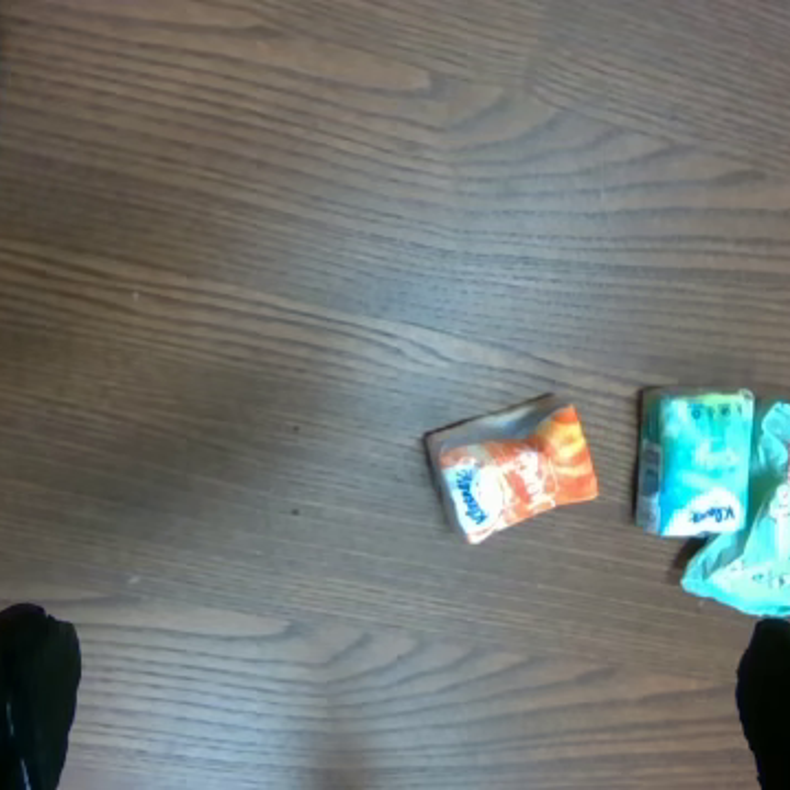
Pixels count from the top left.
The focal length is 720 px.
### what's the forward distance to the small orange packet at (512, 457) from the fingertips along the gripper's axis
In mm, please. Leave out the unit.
223

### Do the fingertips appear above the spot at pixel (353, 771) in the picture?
yes

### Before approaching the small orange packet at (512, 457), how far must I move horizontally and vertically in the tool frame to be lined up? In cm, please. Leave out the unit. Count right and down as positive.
(+5.3, +10.4)

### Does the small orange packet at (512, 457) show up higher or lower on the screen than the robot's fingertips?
higher

